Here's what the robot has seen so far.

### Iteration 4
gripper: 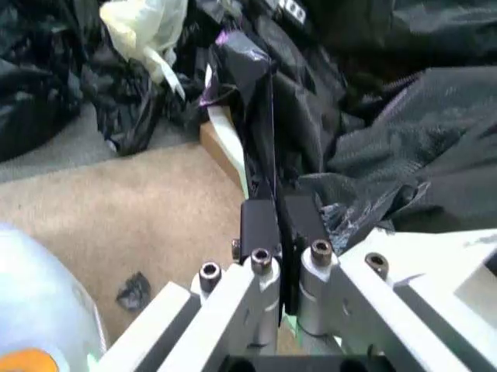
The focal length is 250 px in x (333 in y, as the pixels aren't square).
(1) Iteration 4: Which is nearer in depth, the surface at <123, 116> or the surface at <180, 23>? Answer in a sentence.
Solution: Out of the surface at <123, 116> and the surface at <180, 23>, closest to the camera is the surface at <123, 116>.

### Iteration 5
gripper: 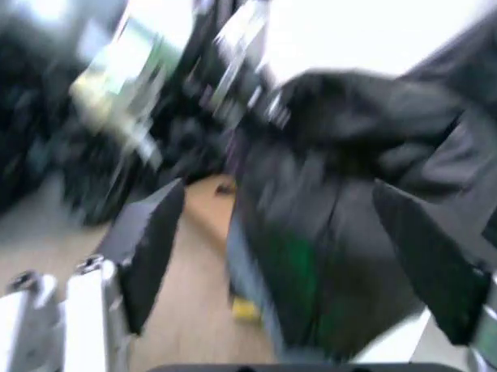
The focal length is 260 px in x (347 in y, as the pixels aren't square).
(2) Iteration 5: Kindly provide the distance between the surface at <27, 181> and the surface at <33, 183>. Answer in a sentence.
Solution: The straight-line distance between the surface at <27, 181> and the surface at <33, 183> is 1.6 centimeters.
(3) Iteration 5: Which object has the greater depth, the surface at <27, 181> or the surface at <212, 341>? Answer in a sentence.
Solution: For the surface at <27, 181> versus the surface at <212, 341>, the deeper object is the surface at <27, 181>.
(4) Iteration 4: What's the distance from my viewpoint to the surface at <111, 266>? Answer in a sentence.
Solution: From the look of it, the surface at <111, 266> is 54.4 centimeters from the camera.
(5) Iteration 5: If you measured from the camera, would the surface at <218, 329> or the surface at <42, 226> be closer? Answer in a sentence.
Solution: Between the surface at <218, 329> and the surface at <42, 226>, the one closer to the camera is the surface at <218, 329>.
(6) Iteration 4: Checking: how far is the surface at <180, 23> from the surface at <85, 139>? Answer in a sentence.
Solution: Measured point to point, the surface at <180, 23> and the surface at <85, 139> are 43.4 centimeters apart.
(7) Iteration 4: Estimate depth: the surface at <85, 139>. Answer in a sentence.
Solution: The range from the camera to the surface at <85, 139> is 78.0 centimeters.
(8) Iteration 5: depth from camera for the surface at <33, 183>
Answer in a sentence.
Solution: From the look of it, the surface at <33, 183> is 78.5 centimeters from the camera.
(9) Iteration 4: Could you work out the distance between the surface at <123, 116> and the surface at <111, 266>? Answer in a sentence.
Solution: As the crow flies, the surface at <123, 116> to the surface at <111, 266> is 37.3 centimeters.
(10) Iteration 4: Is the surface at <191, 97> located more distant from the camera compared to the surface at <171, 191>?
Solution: Yep
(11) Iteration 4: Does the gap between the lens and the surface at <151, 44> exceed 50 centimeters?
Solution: Yep
